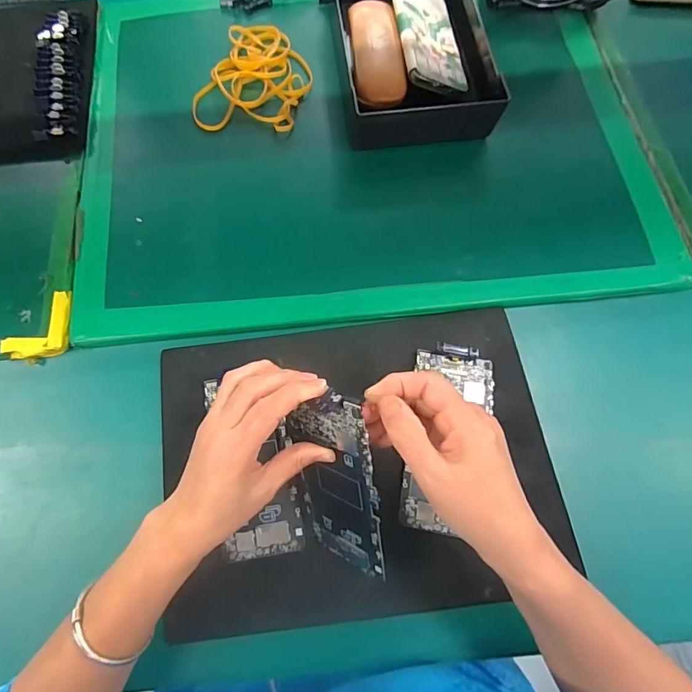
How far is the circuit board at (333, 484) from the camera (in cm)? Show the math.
Opposite edges: (329, 389), (371, 576)
Actual size ≈ 14.3 cm
Size in pixels = √((371 − 329)² + (576 − 389)²) = 192 px
Focal length ≈ 430 px
Depth = focal length × actual size / size in pixels = 430 × 14.3 / 192 = 32.0 cm
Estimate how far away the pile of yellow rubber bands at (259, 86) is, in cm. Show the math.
Opposite edges: (200, 89), (311, 88)
Actual size ≈ 13.8 cm
Size in pixels = √((311 − 200)² + (89 − 88)²) = 111 px
Depth = focal length × actual size / size in pixels = 430 × 13.8 / 111 = 53.5 cm
